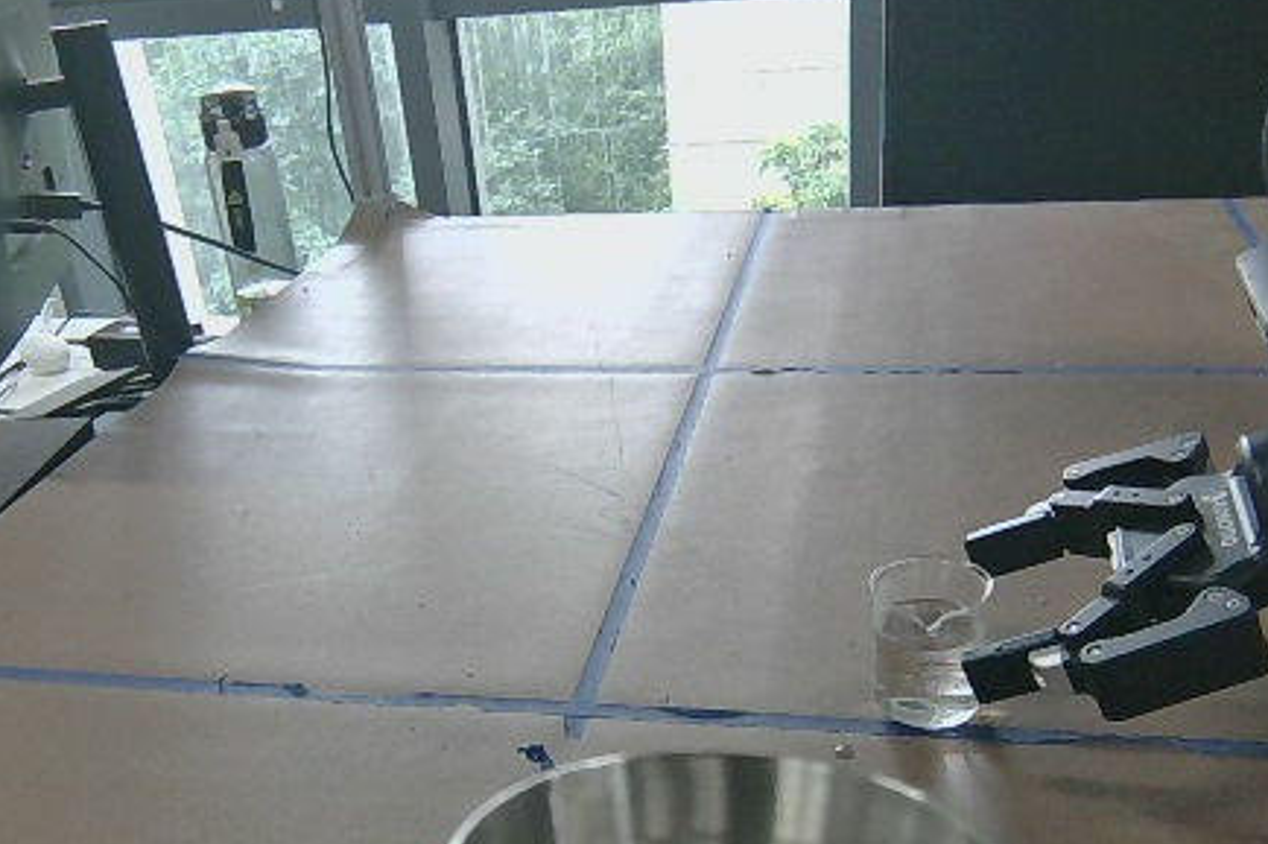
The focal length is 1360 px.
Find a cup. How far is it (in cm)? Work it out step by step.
Pixel: (910, 652)
Endpoints: (875, 642), (980, 642)
Size in the image = 980 - 875 = 105 px
True size ≈ 4.2 cm
Depth = focal length · true size / size in the image = 1360 · 4.2 / 105 = 54.4 cm
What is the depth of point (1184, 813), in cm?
51.2
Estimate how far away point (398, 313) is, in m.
1.095
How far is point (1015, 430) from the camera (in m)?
0.814
